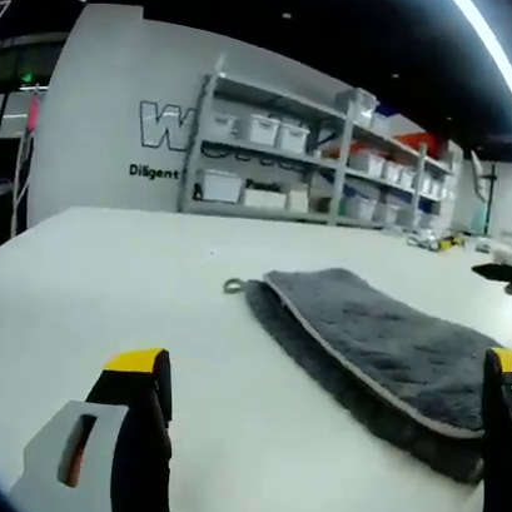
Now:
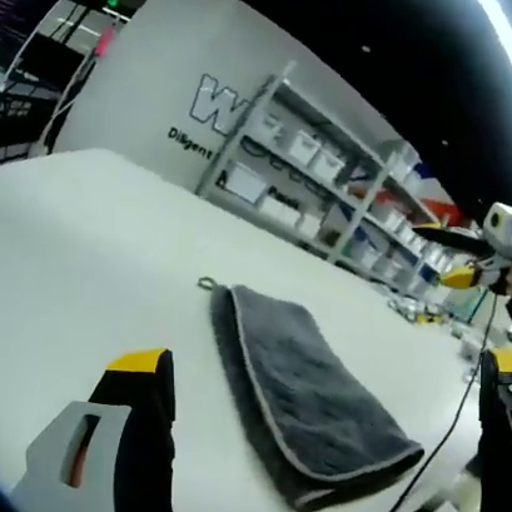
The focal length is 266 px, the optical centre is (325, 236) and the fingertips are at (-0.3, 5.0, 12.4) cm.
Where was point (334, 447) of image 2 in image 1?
[473, 391]
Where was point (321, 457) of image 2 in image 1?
[469, 412]
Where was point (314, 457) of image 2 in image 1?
[463, 416]
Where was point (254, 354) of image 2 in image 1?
[329, 335]
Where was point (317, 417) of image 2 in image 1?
[433, 371]
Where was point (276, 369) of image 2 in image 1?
[360, 341]
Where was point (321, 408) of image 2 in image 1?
[430, 361]
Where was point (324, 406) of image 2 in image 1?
[431, 356]
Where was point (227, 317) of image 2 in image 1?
[275, 310]
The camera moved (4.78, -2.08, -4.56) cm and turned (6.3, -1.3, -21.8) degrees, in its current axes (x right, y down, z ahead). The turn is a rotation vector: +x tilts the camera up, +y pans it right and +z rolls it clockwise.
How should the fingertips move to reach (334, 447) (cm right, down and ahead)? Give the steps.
In image 1: (473, 391)
Lens distortion: too large to triangulate
Depth ≈ 17.2 cm
Right of the camera ≈ 0.8 cm
Down from the camera ≈ 17.7 cm
From the fingertips = (right, down, depth) - fingertips = (0.8, 17.7, 17.2) - (-0.3, 5.0, 12.4) = (1.1, 12.7, 4.8) cm
Would the fingertips close on that exact spot? no
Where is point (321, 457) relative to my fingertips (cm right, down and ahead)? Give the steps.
In image 1: (469, 412)
Lens distortion: too large to triangulate
Depth ≈ 15.4 cm
Right of the camera ≈ -0.3 cm
Down from the camera ≈ 17.2 cm
From the fingertips = (right, down, depth) - fingertips = (-0.3, 17.2, 15.4) - (-0.3, 5.0, 12.4) = (0.0, 12.2, 3.0) cm
Would the fingertips close on that exact spot? no
